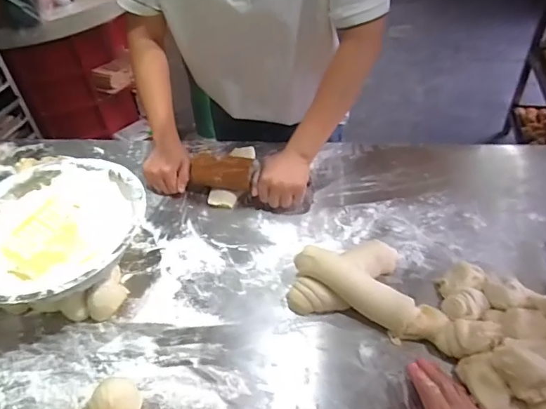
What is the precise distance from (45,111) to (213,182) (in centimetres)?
143.9

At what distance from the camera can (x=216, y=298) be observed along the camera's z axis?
2.156 ft

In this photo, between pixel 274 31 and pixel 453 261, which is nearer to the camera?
pixel 453 261

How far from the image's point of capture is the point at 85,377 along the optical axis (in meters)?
0.576

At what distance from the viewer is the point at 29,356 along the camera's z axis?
0.600 metres

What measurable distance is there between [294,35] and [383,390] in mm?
597

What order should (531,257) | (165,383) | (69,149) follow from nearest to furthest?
(165,383)
(531,257)
(69,149)

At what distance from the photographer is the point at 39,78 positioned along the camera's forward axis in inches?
70.69

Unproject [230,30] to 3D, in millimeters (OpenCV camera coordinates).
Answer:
(-80, -321, 797)

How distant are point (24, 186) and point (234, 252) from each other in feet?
1.201

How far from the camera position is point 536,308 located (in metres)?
0.565

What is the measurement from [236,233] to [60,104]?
1531 millimetres

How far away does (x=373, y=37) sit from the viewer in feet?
2.458

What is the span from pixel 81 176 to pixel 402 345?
55.9 cm

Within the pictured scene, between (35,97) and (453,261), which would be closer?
(453,261)

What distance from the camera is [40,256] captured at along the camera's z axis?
0.610m

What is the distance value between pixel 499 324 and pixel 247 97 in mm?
606

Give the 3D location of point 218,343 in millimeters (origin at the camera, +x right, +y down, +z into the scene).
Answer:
(-77, 196, 605)

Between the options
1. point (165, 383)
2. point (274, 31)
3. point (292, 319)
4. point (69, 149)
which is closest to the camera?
point (165, 383)

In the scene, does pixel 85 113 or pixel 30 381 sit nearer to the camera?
pixel 30 381

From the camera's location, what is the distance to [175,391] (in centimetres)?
55.4

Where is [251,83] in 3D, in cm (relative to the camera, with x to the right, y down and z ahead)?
(-4.3, -24.2, 86.8)

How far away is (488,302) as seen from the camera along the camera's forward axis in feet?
1.955
